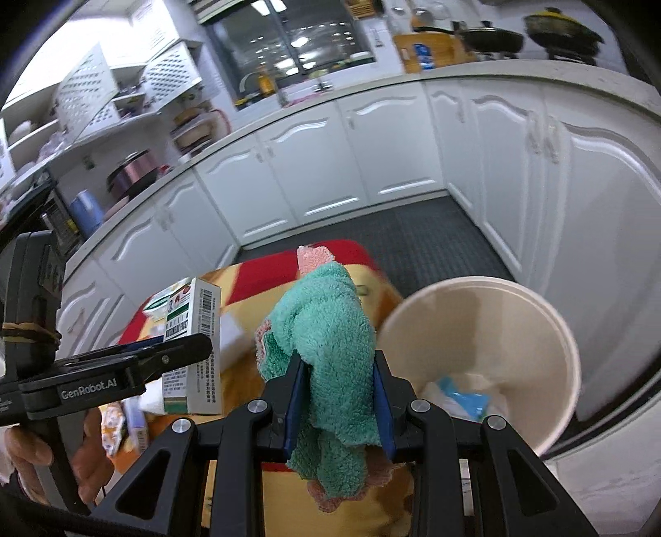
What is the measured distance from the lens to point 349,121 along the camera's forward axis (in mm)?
1070

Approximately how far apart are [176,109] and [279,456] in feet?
7.272

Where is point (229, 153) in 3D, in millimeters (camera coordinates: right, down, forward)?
(-570, -777, 1188)

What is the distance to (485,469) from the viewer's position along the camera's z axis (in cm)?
5.2

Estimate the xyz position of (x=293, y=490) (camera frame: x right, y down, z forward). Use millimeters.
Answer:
(-30, 156, 157)

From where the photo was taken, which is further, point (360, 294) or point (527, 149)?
point (527, 149)

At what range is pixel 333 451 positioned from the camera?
93 mm

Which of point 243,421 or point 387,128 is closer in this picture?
point 243,421

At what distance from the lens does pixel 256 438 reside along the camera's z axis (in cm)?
6.6

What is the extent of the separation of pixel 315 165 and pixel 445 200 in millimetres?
760

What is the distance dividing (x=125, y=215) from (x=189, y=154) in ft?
2.939

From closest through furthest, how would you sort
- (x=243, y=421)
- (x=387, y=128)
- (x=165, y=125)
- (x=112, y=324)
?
(x=243, y=421), (x=112, y=324), (x=387, y=128), (x=165, y=125)

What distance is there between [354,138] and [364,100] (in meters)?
0.217

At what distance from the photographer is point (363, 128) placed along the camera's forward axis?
1.093 metres

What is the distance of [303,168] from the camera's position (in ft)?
4.157

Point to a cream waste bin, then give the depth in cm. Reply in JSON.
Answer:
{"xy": [549, 330], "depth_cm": 24.2}

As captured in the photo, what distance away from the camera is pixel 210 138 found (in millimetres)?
1516

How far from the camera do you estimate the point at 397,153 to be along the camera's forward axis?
3.868ft
